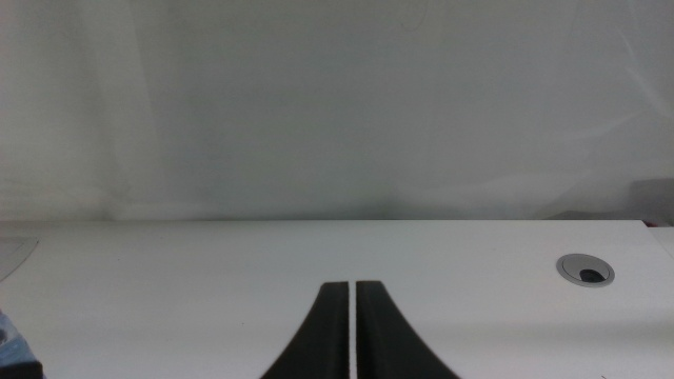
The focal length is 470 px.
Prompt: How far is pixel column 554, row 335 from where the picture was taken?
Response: ~43.5 cm

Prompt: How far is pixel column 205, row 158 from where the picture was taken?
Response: ~60.9 cm

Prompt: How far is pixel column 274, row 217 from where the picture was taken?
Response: ~65.4 cm

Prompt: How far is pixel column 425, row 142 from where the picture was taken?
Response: ~59.1 cm

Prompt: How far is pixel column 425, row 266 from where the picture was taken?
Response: ~53.2 cm

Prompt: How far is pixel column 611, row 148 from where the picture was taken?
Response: ~60.1 cm

